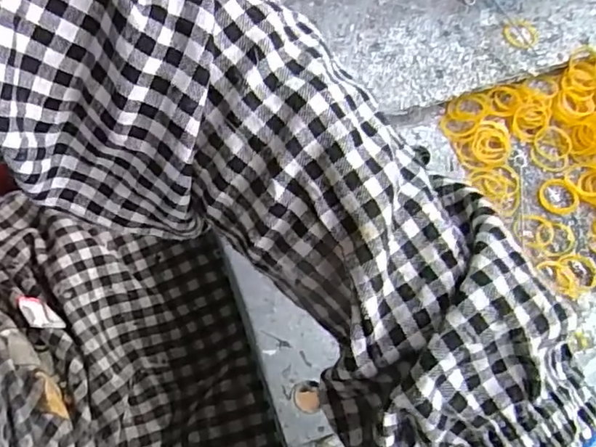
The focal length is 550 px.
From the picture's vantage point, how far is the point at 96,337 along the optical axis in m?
0.396

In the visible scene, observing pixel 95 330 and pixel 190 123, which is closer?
pixel 190 123

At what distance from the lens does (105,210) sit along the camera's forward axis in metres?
0.225

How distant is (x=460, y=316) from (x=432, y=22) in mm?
348

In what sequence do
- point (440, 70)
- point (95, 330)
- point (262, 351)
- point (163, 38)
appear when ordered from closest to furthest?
point (163, 38) → point (262, 351) → point (95, 330) → point (440, 70)

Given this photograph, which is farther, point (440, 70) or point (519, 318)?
point (440, 70)

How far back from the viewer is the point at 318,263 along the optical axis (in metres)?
0.198

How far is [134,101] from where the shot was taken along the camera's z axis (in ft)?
0.597

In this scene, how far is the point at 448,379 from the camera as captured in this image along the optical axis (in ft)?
0.592

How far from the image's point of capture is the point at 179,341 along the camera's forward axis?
0.442m

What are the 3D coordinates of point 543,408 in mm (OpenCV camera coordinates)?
(83, 63, 187)

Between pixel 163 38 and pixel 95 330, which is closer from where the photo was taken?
pixel 163 38

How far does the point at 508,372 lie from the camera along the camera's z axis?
18.7 centimetres

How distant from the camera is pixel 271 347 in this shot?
35.8 centimetres

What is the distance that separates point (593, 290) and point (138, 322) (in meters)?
0.336

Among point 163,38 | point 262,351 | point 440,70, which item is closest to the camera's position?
point 163,38

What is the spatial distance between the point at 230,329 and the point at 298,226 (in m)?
0.281

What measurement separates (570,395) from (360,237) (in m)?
0.093

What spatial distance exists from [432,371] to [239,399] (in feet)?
0.894

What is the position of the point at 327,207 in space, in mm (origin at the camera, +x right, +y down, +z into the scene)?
(10, -6, 187)

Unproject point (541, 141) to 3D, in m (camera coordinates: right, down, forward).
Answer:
(0.191, -0.064, 0.431)

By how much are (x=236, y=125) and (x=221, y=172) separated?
18 millimetres

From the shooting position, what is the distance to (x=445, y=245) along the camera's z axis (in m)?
0.193
